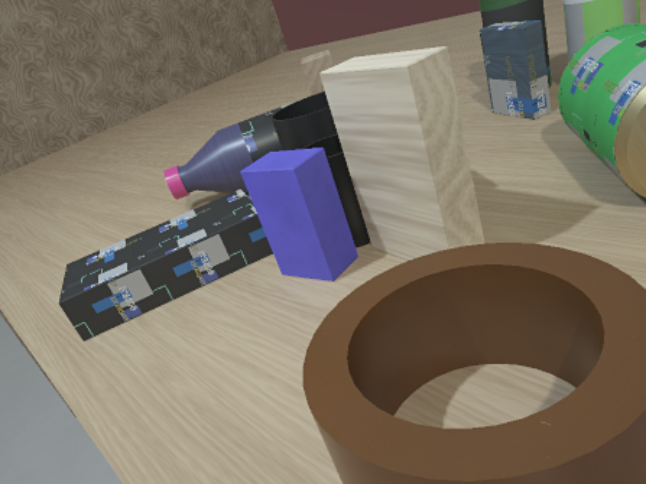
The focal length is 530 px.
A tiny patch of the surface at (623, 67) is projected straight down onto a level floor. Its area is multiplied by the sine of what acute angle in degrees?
57
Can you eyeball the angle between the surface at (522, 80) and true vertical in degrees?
1
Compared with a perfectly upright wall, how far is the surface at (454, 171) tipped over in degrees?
0
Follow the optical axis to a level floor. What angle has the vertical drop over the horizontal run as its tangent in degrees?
25
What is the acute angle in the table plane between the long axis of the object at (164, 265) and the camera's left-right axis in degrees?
22
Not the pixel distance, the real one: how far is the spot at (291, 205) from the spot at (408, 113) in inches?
3
